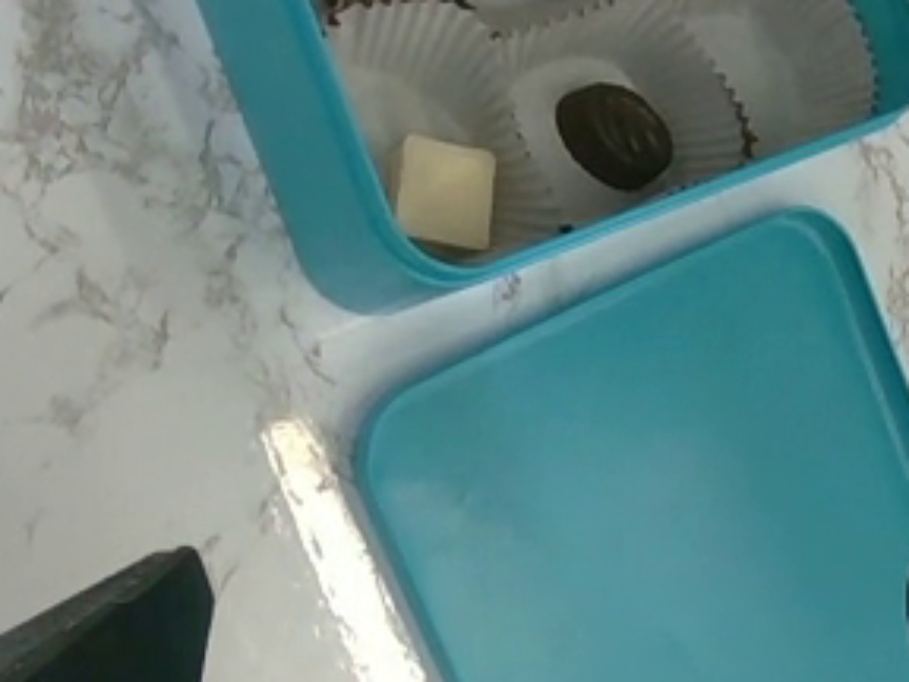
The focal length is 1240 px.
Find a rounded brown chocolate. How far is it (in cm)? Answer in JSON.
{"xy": [620, 140], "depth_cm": 36.2}
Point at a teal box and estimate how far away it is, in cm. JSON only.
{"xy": [361, 260], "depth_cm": 29.6}
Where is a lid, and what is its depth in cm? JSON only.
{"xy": [654, 513], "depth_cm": 37.7}
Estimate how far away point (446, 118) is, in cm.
33.5
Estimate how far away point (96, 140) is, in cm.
30.4
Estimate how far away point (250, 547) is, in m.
0.317
